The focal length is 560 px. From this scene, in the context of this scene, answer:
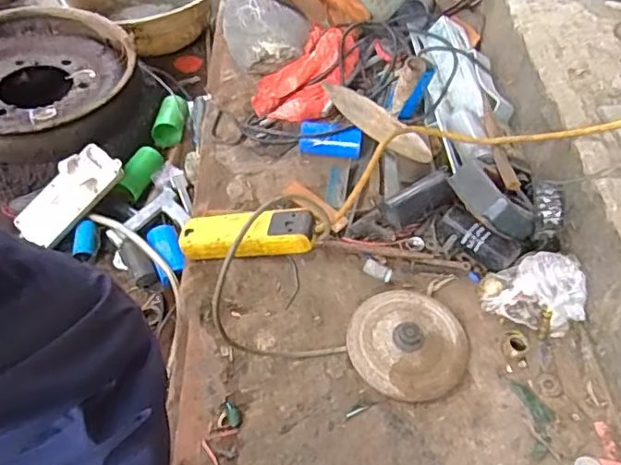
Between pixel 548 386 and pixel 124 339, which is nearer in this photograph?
pixel 124 339

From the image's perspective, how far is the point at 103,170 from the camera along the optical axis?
0.974 m

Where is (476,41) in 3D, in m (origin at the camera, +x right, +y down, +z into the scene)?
(0.320, -0.369, 1.082)

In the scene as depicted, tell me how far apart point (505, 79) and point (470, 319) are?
445 millimetres

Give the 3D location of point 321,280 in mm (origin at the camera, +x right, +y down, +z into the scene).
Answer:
(14, 66, 765)

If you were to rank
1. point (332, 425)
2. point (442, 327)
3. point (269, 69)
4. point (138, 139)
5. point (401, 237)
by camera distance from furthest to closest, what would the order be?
point (138, 139), point (269, 69), point (401, 237), point (442, 327), point (332, 425)

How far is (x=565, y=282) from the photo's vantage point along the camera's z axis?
0.702m

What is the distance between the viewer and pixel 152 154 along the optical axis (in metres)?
1.086

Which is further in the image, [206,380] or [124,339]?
[206,380]

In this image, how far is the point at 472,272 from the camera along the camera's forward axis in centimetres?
77.6

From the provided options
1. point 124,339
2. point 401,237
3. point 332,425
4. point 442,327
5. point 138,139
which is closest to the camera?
point 124,339

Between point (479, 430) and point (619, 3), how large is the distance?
0.773m

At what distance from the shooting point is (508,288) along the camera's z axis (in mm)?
735

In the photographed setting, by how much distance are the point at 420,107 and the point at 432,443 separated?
0.576 metres

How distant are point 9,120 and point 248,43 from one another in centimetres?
47.9

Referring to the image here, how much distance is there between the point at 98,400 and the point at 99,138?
89.3 cm

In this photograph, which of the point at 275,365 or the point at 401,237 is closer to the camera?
the point at 275,365

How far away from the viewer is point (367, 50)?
1.048 meters

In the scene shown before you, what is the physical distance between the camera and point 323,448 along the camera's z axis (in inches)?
24.59

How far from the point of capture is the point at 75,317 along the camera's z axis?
0.244m

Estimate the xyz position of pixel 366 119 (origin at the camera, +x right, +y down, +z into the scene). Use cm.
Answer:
(9.2, -18.7, 92.7)

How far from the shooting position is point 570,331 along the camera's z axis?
728 millimetres

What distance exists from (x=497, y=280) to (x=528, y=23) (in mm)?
477
